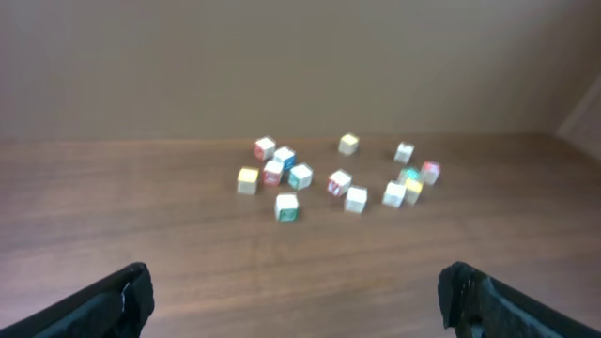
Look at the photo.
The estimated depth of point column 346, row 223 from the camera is 50.0 centimetres.
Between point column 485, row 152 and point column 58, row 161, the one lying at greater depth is point column 485, row 152.
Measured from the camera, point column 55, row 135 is 56.9 centimetres away.
